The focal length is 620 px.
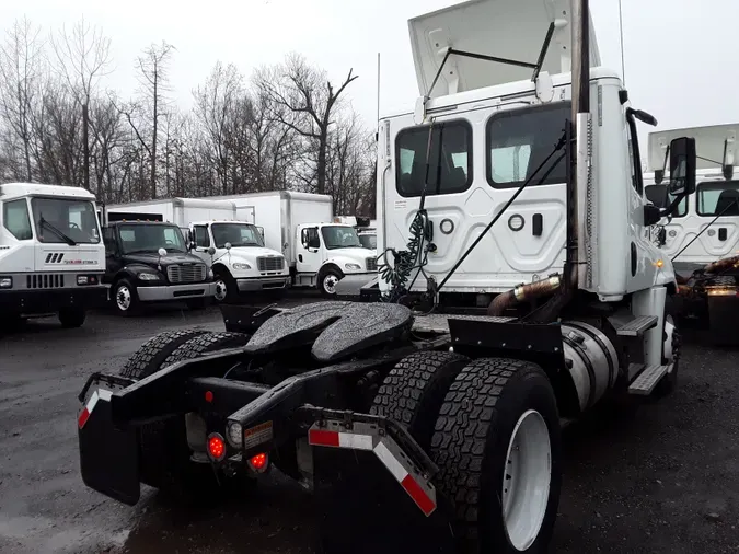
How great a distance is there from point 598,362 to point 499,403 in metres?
1.76

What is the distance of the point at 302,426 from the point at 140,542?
4.84 feet

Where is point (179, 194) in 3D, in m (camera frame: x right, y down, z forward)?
(-10.83, -4.70, 35.00)

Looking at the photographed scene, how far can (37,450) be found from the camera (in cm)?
497

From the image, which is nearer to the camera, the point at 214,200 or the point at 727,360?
the point at 727,360

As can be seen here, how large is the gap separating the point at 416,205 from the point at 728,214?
799 centimetres

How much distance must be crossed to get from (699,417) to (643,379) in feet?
5.39

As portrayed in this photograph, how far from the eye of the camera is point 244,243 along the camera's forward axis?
58.0 ft

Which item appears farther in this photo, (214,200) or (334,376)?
(214,200)

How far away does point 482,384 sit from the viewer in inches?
112

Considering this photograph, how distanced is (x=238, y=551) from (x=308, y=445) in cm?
88

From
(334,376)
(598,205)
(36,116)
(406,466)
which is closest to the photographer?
(406,466)

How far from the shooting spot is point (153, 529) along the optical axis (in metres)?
3.53

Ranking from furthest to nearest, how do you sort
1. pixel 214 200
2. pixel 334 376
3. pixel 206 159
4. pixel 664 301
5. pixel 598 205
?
pixel 206 159, pixel 214 200, pixel 664 301, pixel 598 205, pixel 334 376

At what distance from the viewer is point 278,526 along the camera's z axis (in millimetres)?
3545

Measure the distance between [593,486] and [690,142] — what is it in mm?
2749

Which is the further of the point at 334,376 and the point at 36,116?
the point at 36,116

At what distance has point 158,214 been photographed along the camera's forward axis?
1831 cm

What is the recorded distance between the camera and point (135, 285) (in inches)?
555

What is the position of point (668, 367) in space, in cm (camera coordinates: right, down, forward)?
(260, 78, 534)

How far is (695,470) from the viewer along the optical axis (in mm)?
4461

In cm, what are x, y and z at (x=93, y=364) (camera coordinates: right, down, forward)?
(-387, 122, 864)

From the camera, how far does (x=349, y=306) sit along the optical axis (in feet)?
12.9
